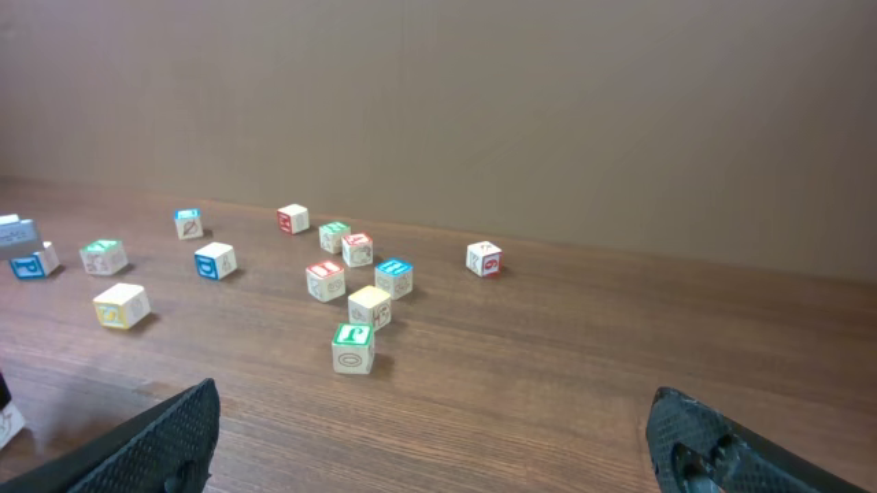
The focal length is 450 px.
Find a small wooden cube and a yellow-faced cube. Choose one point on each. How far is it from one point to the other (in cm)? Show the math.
Small wooden cube: at (124, 308), depth ≈ 40.2 cm
Yellow-faced cube: at (370, 300), depth ≈ 41.6 cm
Offset across the image ≈ 22.4 cm
Depth offset = 41.6 − 40.2 = 1.4 cm
Total distance = √(offset across the image² + depth offset²) = √(22.4² + 1.4²) = 22.4 cm
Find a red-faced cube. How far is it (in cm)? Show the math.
Pixel: (483, 252)
Edge pixels: (482, 276), (485, 242)
Span in pixels = √((485 − 482)² + (276 − 242)²) = 34 px
Actual span ≈ 4.0 cm
Distance from the camera = focal length × actual span ÷ span in pixels = 450 × 4.0 ÷ 34 = 52.9 cm
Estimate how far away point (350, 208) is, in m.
0.68
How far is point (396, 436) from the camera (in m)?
0.31
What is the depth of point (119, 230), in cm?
60.7
